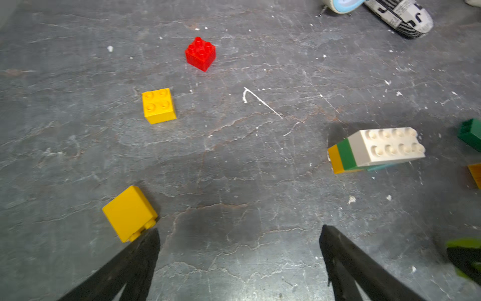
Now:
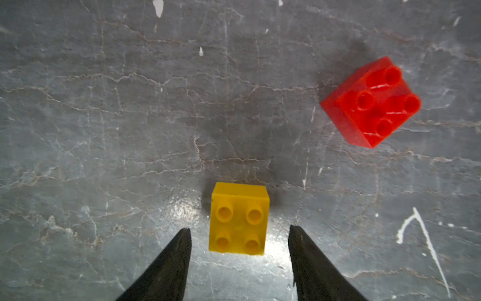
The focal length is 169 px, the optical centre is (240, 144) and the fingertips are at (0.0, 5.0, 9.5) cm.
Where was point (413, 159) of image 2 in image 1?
[234, 70]
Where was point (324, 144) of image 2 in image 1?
[194, 75]
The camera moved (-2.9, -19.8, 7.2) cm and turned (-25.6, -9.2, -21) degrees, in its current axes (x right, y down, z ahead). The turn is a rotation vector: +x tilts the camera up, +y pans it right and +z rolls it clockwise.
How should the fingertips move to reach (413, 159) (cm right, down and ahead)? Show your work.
Same point in image 1: (234, 70)
Lens distortion: small
With the camera's turn undone = (234, 70) rotated by (25.6, 9.2, 21) degrees = (321, -43)
Parallax in y = -43 - 159 = -202 px
Pixels from centre = -43 - 144 = -187 px
Depth = (focal length * move down - pixels from centre * move ahead) / parallax = (169 * (-19.8) - (-187) * 7.2) / (-202) = (-3346.2 - (-1346.4)) / (-202) = -1999.8 / (-202) = 9.9 cm
Right of the camera ~ 10.3 cm
Down from the camera ~ 0.8 cm
From the fingertips = (right, down, depth) - fingertips = (10.3, 0.8, 9.9) - (0.0, 5.0, 9.5) = (10.3, -4.2, 0.4) cm
Between the fingers? no
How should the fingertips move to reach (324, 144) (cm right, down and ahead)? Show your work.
Same point in image 1: (194, 75)
Lens distortion: small, but non-square pixels can throw off triangulation
Depth by eye ~ 10.7 cm
Right of the camera = (x - centre x) * depth / focal length = (324 - 240) * 10.7 / 169 = 5.3 cm
Down from the camera = (y - centre y) * depth / focal length = (144 - 144) * 10.7 / 169 = 0.0 cm
From the fingertips = (right, down, depth) - fingertips = (5.3, 0.0, 10.7) - (0.0, 5.0, 9.5) = (5.3, -5.0, 1.2) cm
Between the fingers? no
